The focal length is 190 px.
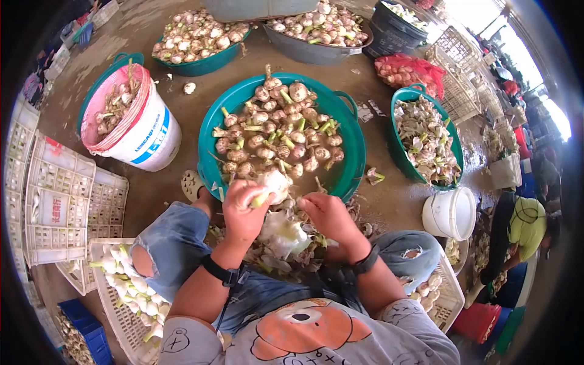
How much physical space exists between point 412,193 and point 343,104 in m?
0.591

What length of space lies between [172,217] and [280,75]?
0.599m

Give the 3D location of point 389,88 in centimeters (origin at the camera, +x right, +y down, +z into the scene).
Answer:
(64.3, -61.9, 95.8)

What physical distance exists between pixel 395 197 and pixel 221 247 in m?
0.805

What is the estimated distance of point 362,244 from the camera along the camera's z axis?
0.301m

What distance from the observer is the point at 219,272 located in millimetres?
278

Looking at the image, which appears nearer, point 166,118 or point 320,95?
point 166,118

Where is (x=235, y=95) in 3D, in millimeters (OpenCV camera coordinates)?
(-192, -318, 594)

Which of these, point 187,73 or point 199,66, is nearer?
point 199,66

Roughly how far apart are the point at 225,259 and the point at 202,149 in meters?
0.391

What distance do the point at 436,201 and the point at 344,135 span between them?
0.598 meters

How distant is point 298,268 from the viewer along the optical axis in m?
0.564

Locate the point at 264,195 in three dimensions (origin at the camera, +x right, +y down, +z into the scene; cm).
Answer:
(-4.0, 1.8, 30.3)

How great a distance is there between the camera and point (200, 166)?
0.518 m

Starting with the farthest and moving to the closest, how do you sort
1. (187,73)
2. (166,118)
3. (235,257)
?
(187,73) > (166,118) > (235,257)

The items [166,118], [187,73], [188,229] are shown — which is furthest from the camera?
[187,73]

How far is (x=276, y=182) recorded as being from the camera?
0.328m

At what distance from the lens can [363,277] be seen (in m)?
0.300

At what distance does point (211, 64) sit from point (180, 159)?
46.7cm

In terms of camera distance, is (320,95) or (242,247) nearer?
(242,247)

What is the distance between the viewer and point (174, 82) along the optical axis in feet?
2.480

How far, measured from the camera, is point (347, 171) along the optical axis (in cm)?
64.3

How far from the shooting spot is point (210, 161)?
56.9cm
